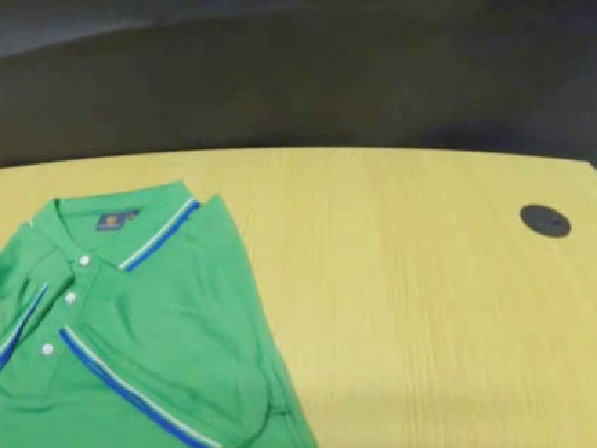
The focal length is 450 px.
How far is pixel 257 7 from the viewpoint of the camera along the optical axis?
16.10 inches

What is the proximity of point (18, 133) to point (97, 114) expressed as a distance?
12.9 cm

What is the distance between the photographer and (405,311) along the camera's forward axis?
0.991 ft

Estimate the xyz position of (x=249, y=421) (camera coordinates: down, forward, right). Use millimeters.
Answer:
(123, 224, -25)

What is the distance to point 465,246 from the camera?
14.23 inches

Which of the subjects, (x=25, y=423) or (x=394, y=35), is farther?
(x=394, y=35)

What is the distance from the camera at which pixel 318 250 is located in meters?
0.360

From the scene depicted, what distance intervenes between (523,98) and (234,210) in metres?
0.372

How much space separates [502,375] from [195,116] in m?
0.434

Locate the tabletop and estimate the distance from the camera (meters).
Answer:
(516, 392), 0.241 meters

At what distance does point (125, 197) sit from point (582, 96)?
0.555 metres

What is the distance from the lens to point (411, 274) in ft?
1.097

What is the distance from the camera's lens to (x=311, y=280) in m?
0.333

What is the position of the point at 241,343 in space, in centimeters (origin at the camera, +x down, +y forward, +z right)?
(8.6, 27.2, -3.5)

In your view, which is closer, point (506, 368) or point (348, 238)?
point (506, 368)

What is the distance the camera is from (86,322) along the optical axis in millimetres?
283

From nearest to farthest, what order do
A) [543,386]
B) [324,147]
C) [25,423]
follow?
[25,423], [543,386], [324,147]

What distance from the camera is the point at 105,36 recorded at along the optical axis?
425 millimetres
